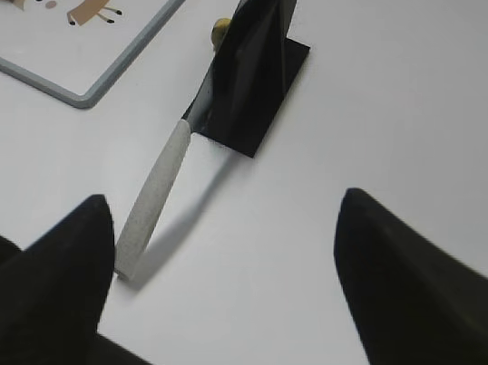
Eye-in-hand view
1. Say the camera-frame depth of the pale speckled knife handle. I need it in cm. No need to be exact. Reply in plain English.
It's about 31 cm away.
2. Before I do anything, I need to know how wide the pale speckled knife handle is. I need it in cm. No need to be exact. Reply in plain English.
It measures about 2 cm.
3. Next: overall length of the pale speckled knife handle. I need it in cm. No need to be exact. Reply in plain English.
It comes to about 12 cm.
